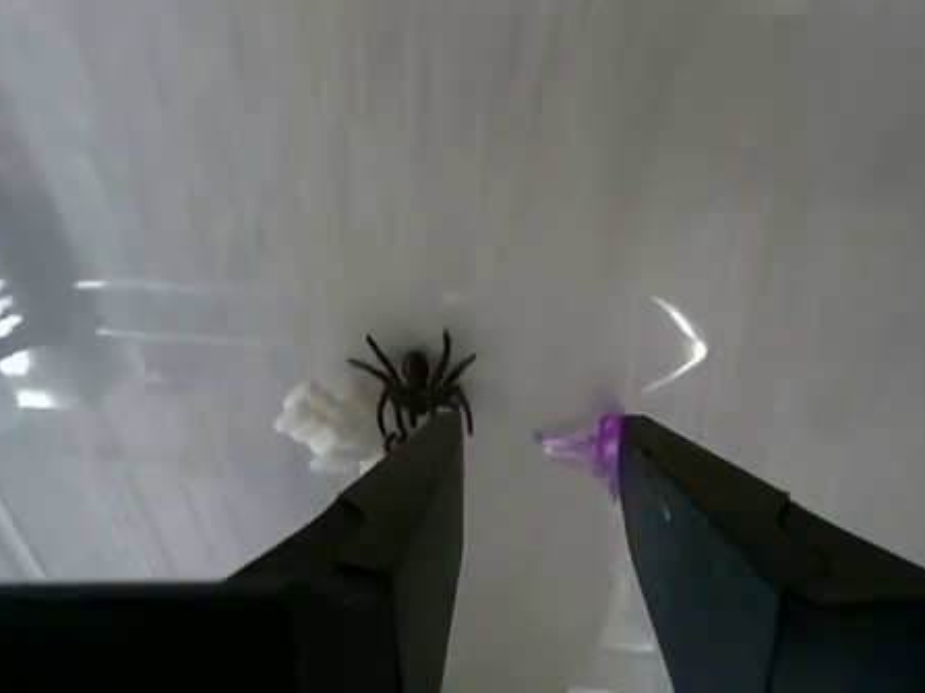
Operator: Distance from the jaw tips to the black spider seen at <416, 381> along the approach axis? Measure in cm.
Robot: 4.8 centimeters in the pointing direction.
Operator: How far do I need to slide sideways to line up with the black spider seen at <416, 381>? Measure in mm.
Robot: That's 26 millimeters to the left.
